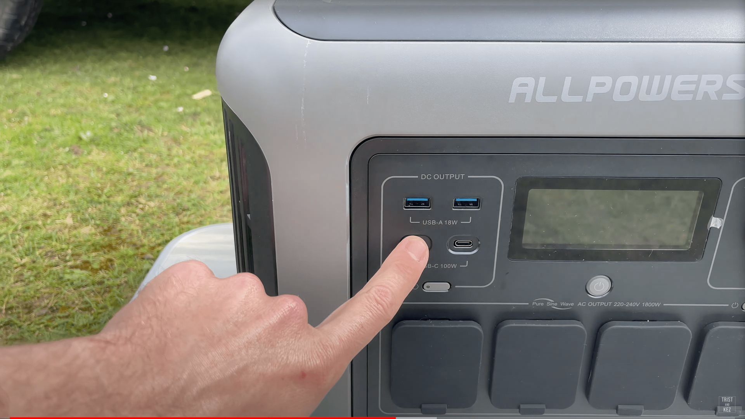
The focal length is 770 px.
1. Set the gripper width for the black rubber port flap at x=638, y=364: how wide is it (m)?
Around 0.055 m
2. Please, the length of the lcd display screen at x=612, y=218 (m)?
Around 0.101 m
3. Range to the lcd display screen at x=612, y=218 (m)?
Around 0.389 m
